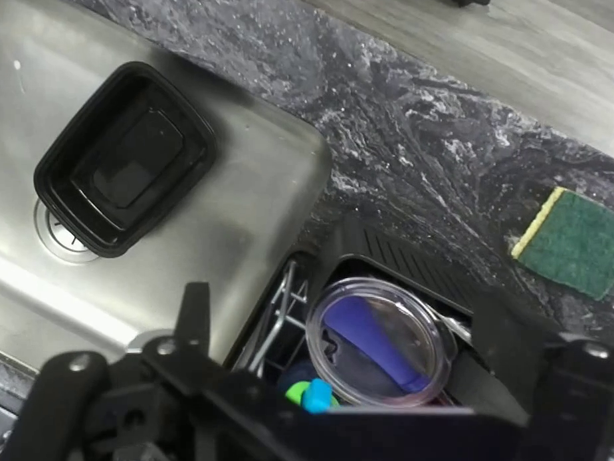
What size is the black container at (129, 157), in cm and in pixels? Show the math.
Real size ≈ 22.2 cm
Opposite edges: (63, 224), (183, 97)
Apparent size = sqrt((183 - 63)^2 + (224 - 97)^2) = 175 px
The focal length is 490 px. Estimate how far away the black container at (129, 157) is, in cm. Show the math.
Depth = focal length * real size / apparent size = 490 * 22.2 / 175 = 62.2 cm
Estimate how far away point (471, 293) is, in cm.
35.3
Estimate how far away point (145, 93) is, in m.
0.60
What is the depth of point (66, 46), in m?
0.60
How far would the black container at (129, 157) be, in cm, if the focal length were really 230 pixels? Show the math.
Depth = focal length * real size / apparent size = 230 * 22.2 / 175 = 29.2 cm
